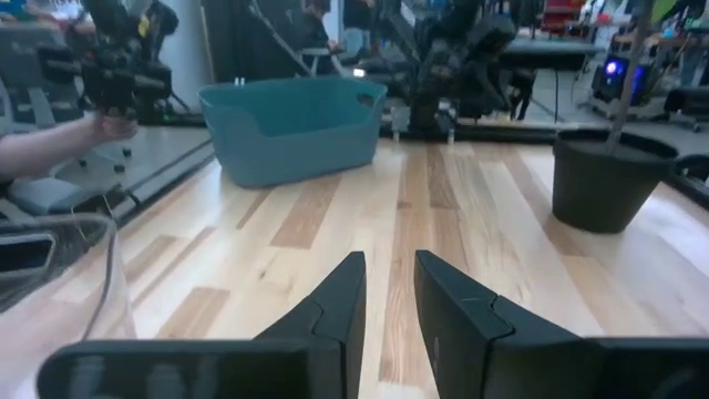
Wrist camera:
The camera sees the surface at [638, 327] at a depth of 294 mm.
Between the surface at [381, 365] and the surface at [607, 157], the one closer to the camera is the surface at [381, 365].
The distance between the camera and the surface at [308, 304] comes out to 71 mm.
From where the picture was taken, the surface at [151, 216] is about 449 mm away.
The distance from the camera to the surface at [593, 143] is 449 mm.
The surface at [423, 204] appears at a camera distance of 484 mm.
